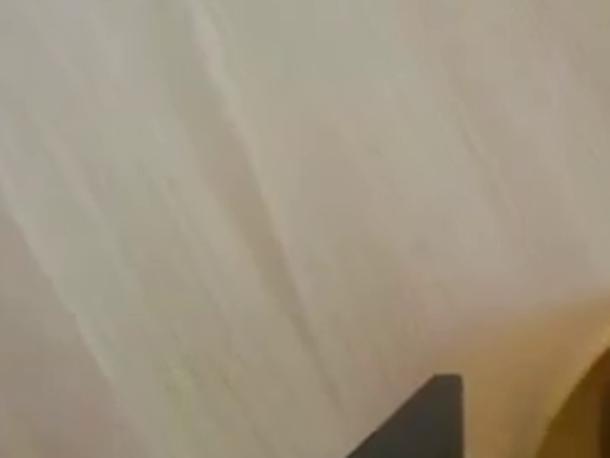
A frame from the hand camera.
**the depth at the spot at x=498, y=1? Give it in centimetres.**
22.8 cm

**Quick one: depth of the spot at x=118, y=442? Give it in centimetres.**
35.6 cm

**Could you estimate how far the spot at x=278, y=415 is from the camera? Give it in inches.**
8.5 in

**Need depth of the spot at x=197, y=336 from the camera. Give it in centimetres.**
21.8 cm

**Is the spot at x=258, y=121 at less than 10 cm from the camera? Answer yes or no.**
no

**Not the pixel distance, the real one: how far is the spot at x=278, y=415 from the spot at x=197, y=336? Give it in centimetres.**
3.0 cm

